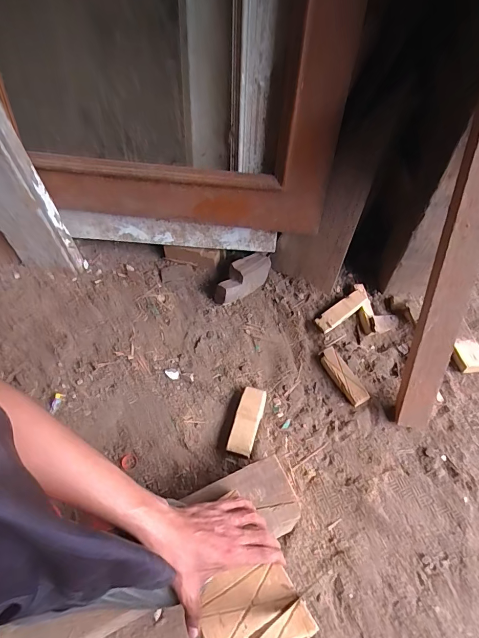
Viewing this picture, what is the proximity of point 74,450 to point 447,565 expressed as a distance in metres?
0.585

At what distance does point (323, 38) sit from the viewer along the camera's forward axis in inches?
20.39

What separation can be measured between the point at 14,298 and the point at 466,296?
871 millimetres

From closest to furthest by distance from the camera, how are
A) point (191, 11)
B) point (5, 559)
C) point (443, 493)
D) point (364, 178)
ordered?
point (5, 559), point (191, 11), point (443, 493), point (364, 178)

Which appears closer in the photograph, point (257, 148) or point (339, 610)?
point (339, 610)

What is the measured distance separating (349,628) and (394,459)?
0.262 m

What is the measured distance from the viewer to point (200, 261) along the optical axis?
2.837 ft

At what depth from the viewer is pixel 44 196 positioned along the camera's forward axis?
690 millimetres

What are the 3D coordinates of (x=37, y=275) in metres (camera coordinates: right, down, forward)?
(-0.463, -0.100, 0.835)

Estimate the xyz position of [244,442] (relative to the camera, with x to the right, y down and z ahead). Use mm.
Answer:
(9, 220, 649)

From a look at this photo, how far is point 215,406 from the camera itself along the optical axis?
712mm

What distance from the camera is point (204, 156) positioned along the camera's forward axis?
0.700m

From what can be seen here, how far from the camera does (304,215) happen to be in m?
0.691

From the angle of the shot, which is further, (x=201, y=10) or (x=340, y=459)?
(x=340, y=459)

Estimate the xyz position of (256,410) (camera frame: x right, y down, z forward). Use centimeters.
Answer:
(3.1, 17.1, 68.2)

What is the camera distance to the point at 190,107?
66.1cm

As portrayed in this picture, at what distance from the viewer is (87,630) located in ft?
1.473

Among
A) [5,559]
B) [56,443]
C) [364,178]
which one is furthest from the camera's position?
[364,178]

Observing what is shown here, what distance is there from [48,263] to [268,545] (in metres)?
0.712

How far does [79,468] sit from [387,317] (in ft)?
2.139

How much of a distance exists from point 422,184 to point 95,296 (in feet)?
2.501

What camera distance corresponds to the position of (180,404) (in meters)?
0.707

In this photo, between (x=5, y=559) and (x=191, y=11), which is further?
(x=191, y=11)
